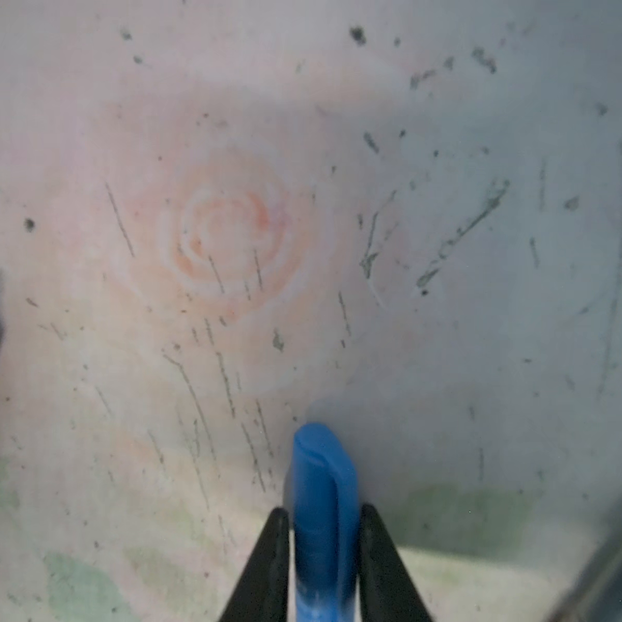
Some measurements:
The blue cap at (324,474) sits 0.7 inches from the gripper's fingertips.
